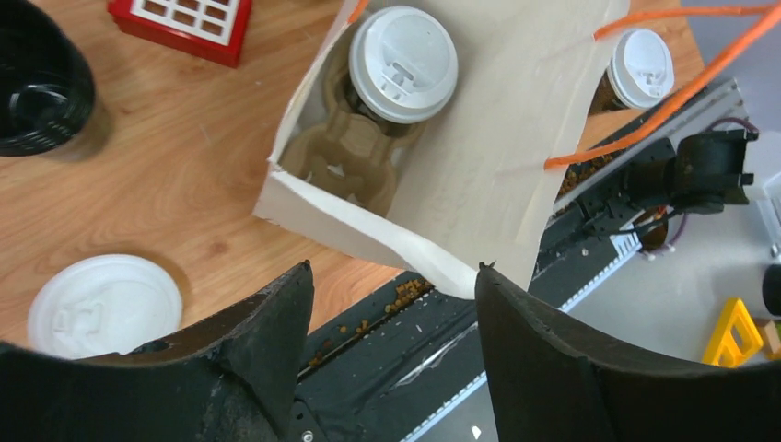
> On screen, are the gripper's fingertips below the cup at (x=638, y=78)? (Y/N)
Y
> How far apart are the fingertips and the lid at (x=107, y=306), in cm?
27.2 centimeters
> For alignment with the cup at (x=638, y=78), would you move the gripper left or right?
right
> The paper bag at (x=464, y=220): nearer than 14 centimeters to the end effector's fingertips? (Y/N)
Y
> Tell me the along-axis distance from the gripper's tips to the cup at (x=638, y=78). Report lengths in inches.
12.3 inches
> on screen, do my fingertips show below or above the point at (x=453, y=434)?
above
